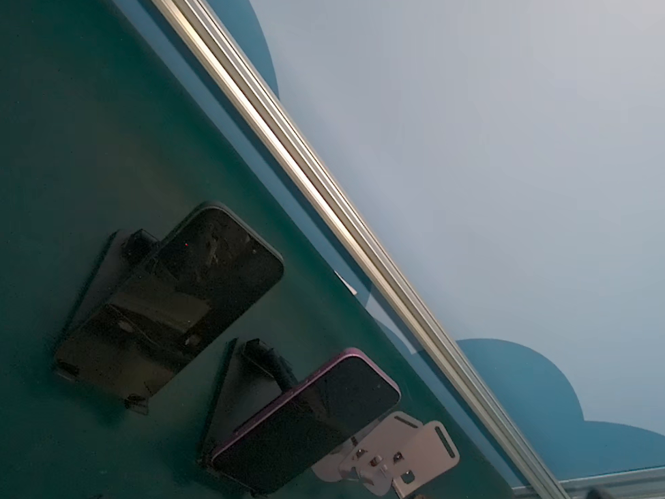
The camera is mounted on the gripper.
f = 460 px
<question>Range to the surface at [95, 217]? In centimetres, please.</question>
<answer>Estimated at 37.1 centimetres.</answer>
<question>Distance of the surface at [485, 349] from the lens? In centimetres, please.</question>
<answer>The surface at [485, 349] sits about 66.3 centimetres away.</answer>
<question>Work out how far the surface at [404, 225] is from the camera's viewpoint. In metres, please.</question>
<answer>Approximately 0.570 metres.</answer>
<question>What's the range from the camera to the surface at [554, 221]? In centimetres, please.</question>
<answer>It's about 52.1 centimetres away.</answer>
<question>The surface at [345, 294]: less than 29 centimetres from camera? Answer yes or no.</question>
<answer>no</answer>
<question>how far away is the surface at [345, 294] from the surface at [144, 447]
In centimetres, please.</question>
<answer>~33.2 centimetres</answer>
